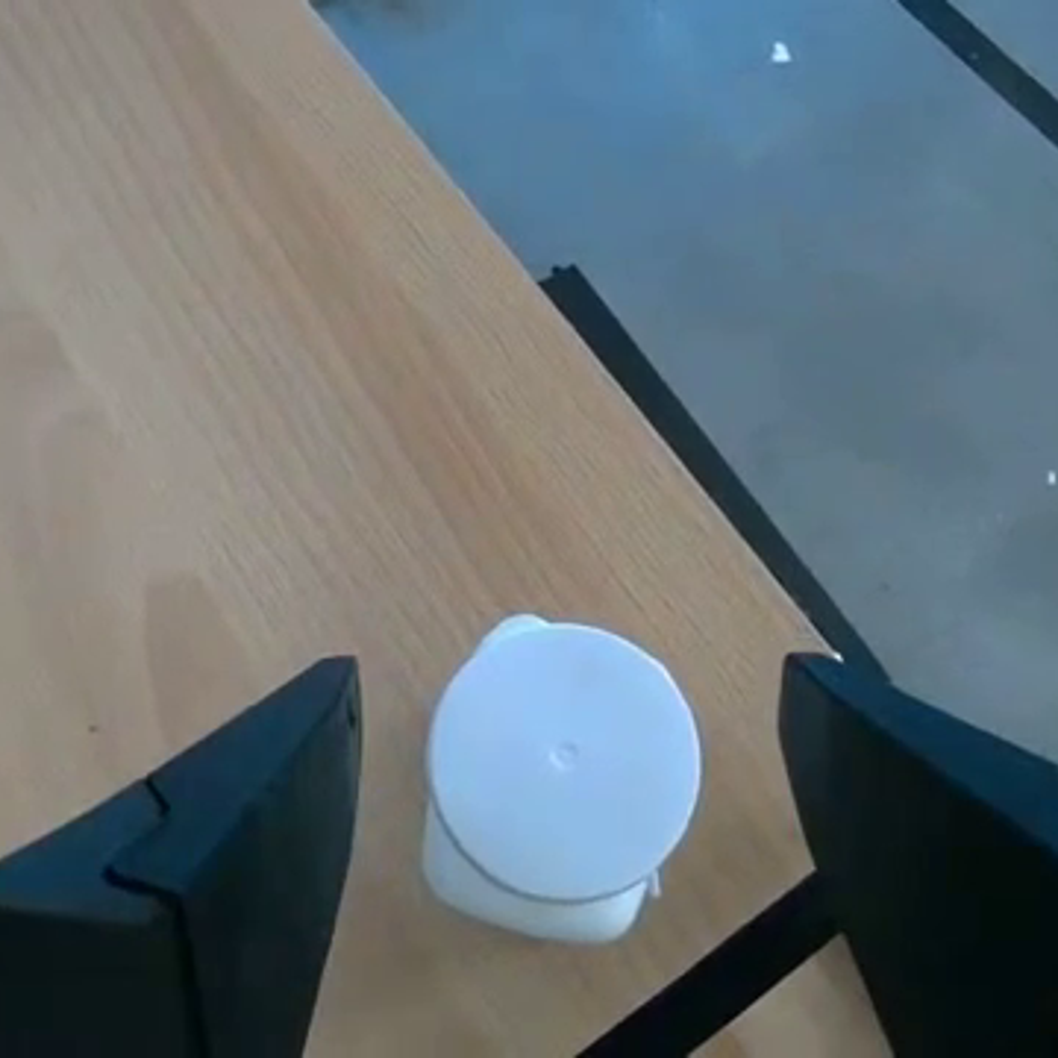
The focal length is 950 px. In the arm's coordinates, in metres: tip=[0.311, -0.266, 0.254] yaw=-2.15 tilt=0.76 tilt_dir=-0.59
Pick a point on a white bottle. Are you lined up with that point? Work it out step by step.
White bottle: at (565, 733)
Going straight down, the gripper lands at: (567, 736)
Error right in the picture ≈ 0.000 m
Error up in the picture ≈ 0.000 m
Picture right, in the arm's axes = (cos(yaw), sin(yaw)) = (cos(-2.15), sin(-2.15)) = (-0.547, -0.837)
Picture up, in the arm's axes = (-sin(yaw), cos(yaw)) = (0.837, -0.547)
Move = error right · picture right + error up · picture up = 0.000 · (-0.547, -0.837) + 0.000 · (0.837, -0.547) = (0.000, 0.000) m
Goal = tip + move = (0.311, -0.266) + (0.000, 0.000) = (0.311, -0.266) m
Distance to move = √(0.000² + 0.000²) = 0.000 m
Lined up (within 0.02 m)? 0.000 < 0.02, so yes
